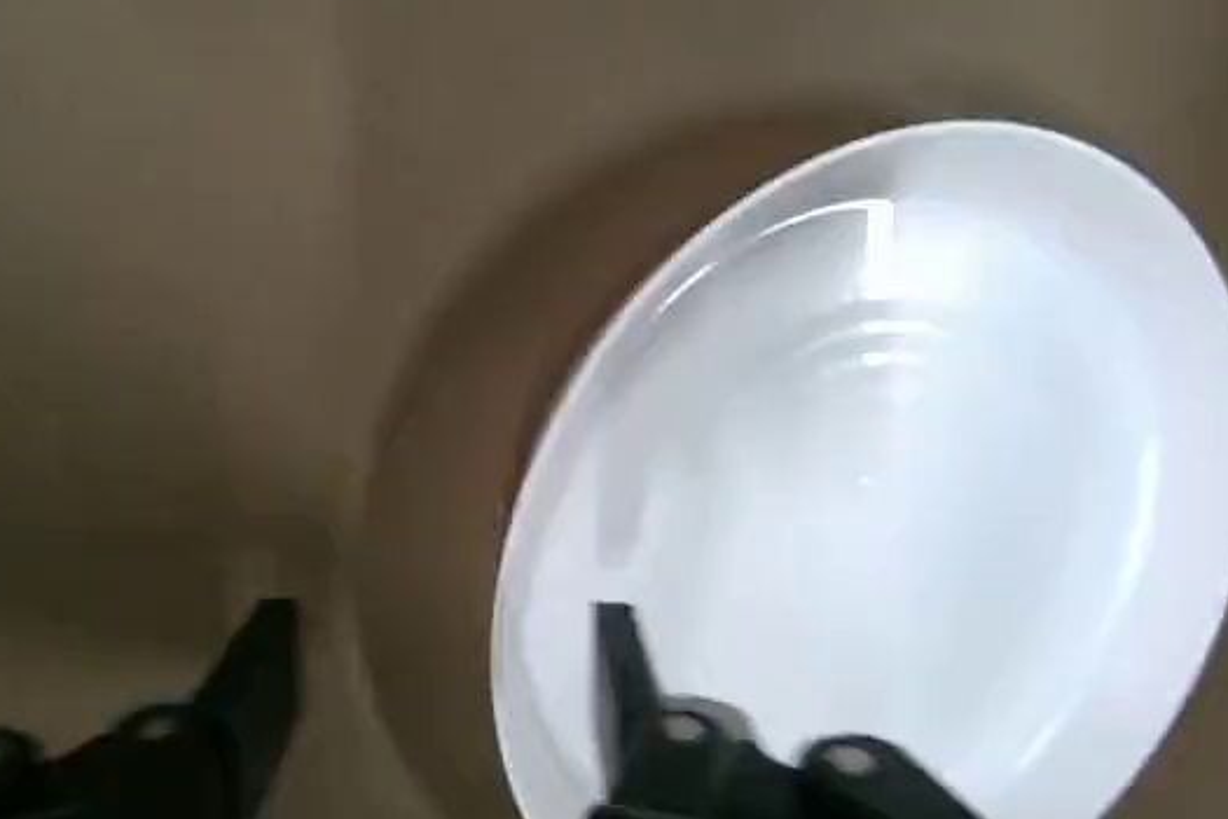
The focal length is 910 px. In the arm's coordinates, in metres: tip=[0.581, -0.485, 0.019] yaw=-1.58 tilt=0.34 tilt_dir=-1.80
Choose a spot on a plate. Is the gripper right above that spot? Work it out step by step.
Plate: pixel (897, 452)
Going straight down, the gripper lands at: (425, 599)
Error right in the picture ≈ 0.096 m
Error up in the picture ≈ 0.023 m
Picture right, in the arm's axes = (cos(yaw), sin(yaw)) = (cos(-1.58), sin(-1.58)) = (-0.009, -1.000)
Picture up, in the arm's axes = (-sin(yaw), cos(yaw)) = (1.000, -0.009)
Move = error right × picture right + error up × picture up = 0.096 × (-0.009, -1.000) + 0.023 × (1.000, -0.009) = (0.022, -0.096) m
Target = tip + move = (0.581, -0.485) + (0.022, -0.096) = (0.603, -0.581) m
Length of the move = √(0.022² + (-0.096)²) = 0.098 m
Lined up (within 0.02 m)? 0.098 ≥ 0.02, so no
